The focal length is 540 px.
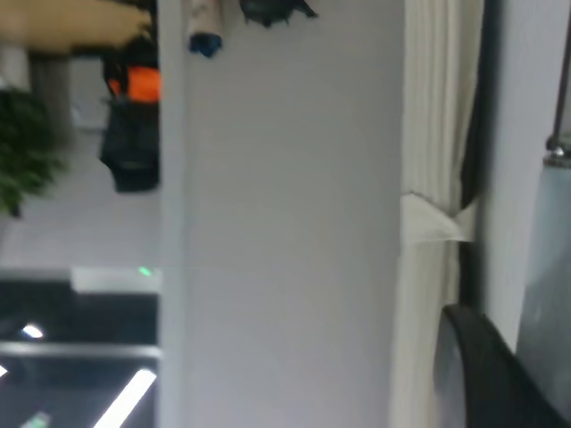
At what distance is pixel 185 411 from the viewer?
1608 mm

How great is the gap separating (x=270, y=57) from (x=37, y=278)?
439.4 cm

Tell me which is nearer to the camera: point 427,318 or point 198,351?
point 427,318

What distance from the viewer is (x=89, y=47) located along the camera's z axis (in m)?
4.725

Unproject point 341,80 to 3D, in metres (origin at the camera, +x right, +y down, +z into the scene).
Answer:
(0.126, -0.355, 1.389)

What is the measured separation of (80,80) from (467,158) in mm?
4399

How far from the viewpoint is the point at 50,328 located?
508.8 cm

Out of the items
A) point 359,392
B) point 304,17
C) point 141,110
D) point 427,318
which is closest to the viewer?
point 427,318

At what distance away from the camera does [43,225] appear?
4.974 meters

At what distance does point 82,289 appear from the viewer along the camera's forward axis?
16.395ft

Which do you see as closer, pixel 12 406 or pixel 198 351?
pixel 198 351

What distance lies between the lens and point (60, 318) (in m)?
5.062

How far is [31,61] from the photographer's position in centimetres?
481.5

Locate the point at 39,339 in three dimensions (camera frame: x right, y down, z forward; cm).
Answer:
(-232.6, 110.1, 510.3)

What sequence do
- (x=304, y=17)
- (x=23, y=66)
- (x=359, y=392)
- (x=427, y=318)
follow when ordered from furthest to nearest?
(x=23, y=66) → (x=359, y=392) → (x=304, y=17) → (x=427, y=318)

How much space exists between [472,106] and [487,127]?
5.1 cm

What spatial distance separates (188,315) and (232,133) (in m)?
0.528

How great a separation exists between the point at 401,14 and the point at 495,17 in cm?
34.2

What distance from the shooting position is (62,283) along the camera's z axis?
5.019 meters

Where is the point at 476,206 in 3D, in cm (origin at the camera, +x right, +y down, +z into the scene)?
(39.3, -3.0, 116.5)

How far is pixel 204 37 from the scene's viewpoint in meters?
1.399

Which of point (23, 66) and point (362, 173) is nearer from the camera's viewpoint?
point (362, 173)

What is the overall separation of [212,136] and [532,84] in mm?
836
